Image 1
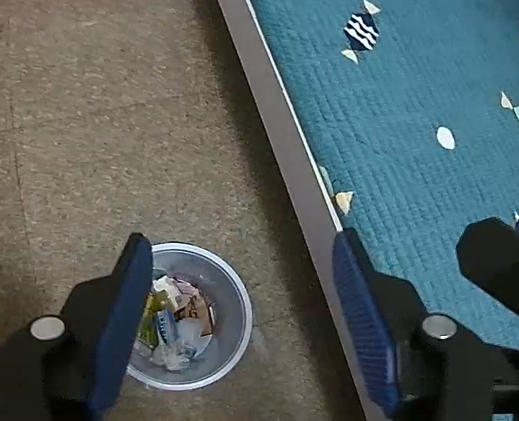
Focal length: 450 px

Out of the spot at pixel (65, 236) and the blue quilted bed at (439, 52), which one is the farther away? spot at pixel (65, 236)
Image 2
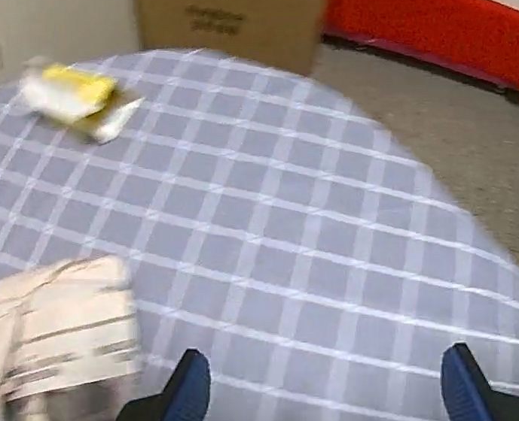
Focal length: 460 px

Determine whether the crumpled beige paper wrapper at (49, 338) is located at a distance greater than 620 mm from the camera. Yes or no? No.
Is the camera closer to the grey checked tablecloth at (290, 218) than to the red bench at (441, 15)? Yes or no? Yes.
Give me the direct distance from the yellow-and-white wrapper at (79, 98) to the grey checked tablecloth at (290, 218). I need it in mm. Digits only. 194
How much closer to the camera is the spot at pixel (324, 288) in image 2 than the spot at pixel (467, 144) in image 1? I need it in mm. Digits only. 421
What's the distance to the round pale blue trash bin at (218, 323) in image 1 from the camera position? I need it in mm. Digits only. 871
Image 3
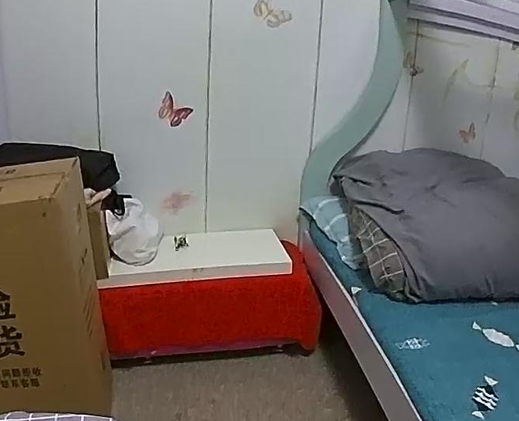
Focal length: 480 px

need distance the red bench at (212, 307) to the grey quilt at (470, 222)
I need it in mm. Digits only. 906
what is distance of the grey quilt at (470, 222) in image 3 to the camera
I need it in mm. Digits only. 1391
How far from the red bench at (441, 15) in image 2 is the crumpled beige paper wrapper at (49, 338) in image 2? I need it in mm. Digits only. 1346
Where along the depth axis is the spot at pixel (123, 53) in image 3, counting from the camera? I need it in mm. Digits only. 1622
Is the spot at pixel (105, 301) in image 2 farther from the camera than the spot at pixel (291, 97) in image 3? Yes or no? No.
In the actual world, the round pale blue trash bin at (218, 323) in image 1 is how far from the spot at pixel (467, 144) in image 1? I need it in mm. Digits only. 581
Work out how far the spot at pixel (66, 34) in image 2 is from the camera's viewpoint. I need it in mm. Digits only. 901
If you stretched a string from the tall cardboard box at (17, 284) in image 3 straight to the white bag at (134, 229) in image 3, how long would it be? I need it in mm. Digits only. 573
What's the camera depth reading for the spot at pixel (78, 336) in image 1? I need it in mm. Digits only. 79
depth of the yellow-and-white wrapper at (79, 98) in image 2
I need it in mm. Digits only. 345
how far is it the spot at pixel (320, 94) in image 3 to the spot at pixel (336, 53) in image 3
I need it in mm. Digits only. 177
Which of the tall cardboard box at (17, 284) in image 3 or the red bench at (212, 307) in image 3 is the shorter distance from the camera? tall cardboard box
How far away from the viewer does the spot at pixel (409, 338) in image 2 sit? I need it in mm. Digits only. 288
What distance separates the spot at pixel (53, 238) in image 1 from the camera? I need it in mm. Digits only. 926
